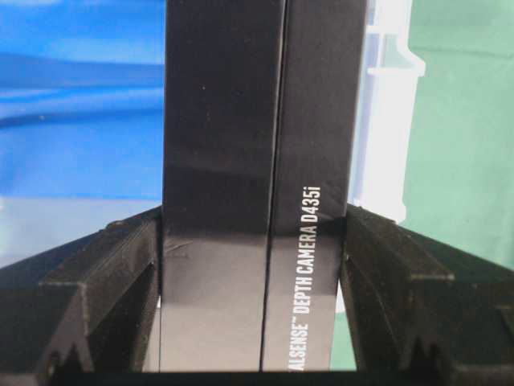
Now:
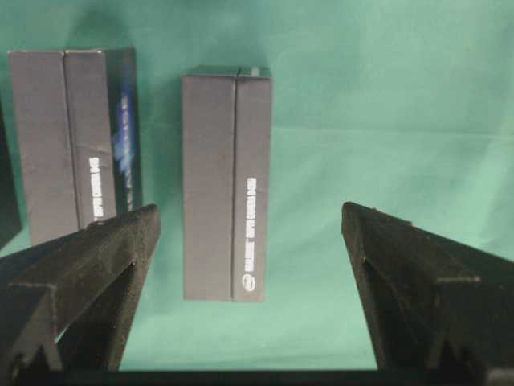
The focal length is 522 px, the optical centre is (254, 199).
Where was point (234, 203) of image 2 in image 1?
out of view
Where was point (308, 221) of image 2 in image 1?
out of view
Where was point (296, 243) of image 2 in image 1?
out of view
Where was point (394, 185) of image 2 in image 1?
hidden
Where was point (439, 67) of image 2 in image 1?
hidden
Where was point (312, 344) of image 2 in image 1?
out of view
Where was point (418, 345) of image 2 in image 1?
on the gripper
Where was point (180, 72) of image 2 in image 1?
hidden
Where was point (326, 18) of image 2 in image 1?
hidden
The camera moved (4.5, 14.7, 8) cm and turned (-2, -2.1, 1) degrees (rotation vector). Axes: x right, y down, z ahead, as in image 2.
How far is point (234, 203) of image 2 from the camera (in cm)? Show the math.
Same point in image 1: out of view, so can't triangulate
Estimated depth ≈ 31.9 cm
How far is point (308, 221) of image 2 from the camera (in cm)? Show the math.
Same point in image 1: out of view, so can't triangulate
Estimated depth ≈ 41.8 cm
